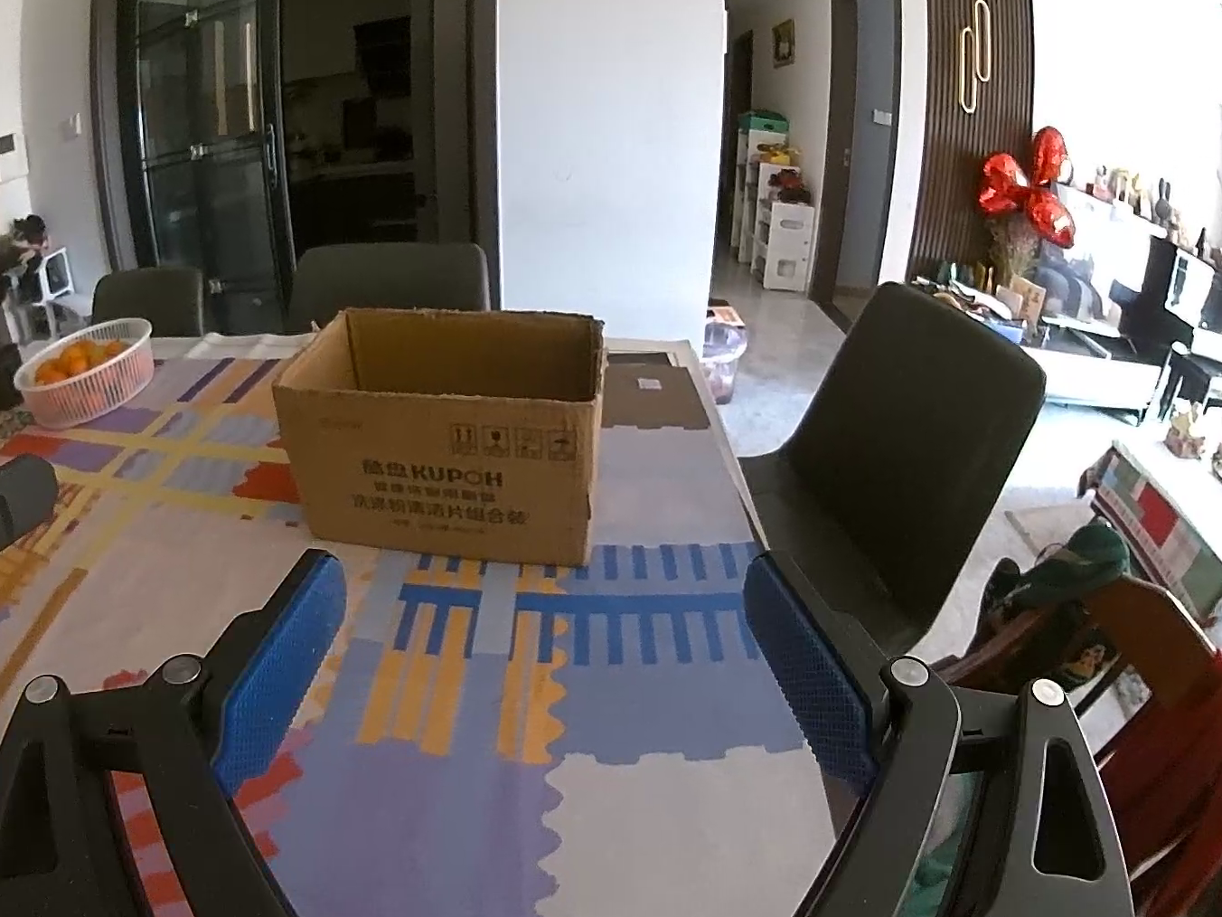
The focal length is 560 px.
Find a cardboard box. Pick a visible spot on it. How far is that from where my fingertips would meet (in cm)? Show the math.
Where the fingertips would meet: at (549, 549), depth ≈ 12.9 cm
Cardboard box: at (428, 431), depth ≈ 36.0 cm
Ahead = object depth − fingertip depth = 36.0 − 12.9 = 23.1 cm
Right of the fingertips ≈ -7.7 cm
Down from the fingertips ≈ -1.3 cm
Straight-line distance = √(ahead² + right² + down²) = √(23.1² + (-7.7)² + (-1.3)²) = 24.4 cm
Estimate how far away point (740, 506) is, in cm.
47.4
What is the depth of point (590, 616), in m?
0.37
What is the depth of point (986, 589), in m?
0.44
